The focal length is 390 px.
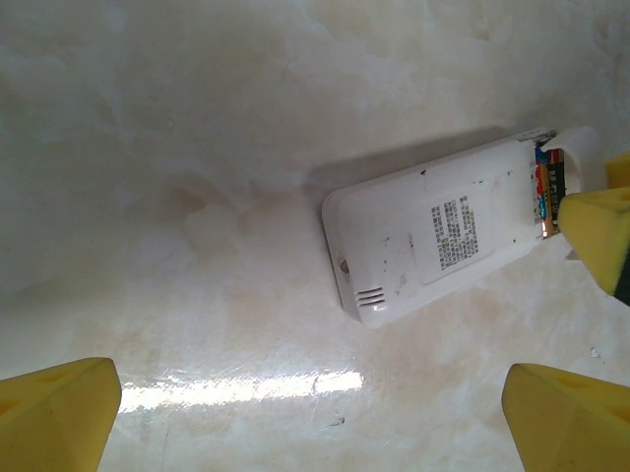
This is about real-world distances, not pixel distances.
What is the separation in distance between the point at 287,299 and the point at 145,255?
5.3 cm

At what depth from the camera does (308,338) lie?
5.97 inches

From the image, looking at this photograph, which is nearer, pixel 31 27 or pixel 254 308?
pixel 31 27

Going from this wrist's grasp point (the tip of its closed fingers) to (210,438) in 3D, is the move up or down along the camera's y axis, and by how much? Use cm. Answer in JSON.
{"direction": "down", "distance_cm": 3.8}

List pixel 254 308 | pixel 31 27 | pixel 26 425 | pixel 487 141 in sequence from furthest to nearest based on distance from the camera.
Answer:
pixel 487 141 > pixel 254 308 > pixel 31 27 > pixel 26 425

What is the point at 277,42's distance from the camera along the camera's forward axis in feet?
0.431

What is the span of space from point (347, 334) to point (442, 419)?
7.5cm

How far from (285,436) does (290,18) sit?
0.511 ft

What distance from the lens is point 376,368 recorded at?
16.7 cm

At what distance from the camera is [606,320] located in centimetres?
23.7

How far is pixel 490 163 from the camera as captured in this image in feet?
0.510

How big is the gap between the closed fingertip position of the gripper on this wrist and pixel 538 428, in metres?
0.050

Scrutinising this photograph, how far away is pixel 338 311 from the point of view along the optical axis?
6.12 inches

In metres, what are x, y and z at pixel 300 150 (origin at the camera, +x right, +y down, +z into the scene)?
(-0.003, -0.032, 0.140)

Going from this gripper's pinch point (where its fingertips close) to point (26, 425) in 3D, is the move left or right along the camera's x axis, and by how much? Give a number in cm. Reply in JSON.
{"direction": "left", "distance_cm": 4.9}

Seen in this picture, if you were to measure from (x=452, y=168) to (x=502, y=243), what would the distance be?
43 millimetres

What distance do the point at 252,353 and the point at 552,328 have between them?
174 millimetres

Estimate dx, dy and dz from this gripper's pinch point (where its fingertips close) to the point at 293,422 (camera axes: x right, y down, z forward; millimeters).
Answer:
(-7, 39, 60)

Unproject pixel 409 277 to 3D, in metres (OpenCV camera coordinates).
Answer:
(0.037, 0.014, 0.144)

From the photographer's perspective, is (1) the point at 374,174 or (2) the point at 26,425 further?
(1) the point at 374,174

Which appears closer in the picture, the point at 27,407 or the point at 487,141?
the point at 27,407

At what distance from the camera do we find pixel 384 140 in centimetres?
15.4

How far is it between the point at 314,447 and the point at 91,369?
0.108m

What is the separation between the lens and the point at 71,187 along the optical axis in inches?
4.42

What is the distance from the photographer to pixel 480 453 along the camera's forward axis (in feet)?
0.668

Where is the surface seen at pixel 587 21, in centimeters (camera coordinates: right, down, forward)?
(14.1, -11.1, 19.4)

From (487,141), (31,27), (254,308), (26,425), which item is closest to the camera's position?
(26,425)
